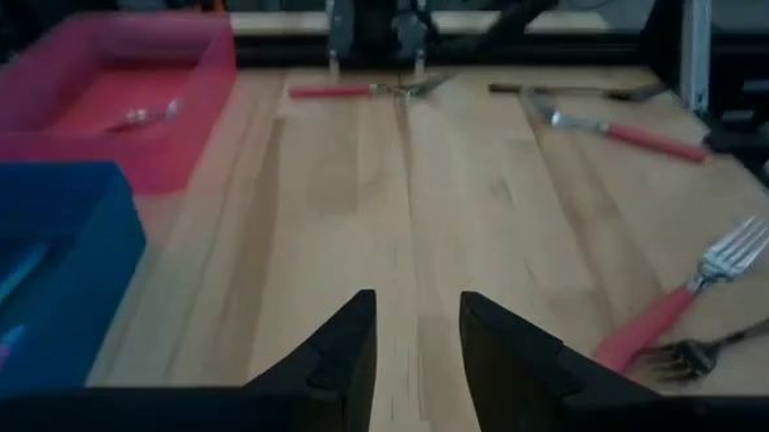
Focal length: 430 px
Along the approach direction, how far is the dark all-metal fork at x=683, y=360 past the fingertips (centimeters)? 13.6
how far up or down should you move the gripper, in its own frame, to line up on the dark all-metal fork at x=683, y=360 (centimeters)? down 11.2
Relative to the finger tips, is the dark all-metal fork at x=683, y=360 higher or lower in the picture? lower
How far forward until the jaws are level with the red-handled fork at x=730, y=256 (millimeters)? 210
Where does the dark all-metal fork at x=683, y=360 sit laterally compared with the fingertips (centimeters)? right 18.1
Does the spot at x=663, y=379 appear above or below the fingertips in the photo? below
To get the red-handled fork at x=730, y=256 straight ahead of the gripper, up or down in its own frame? down
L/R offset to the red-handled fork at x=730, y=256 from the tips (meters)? right 0.256
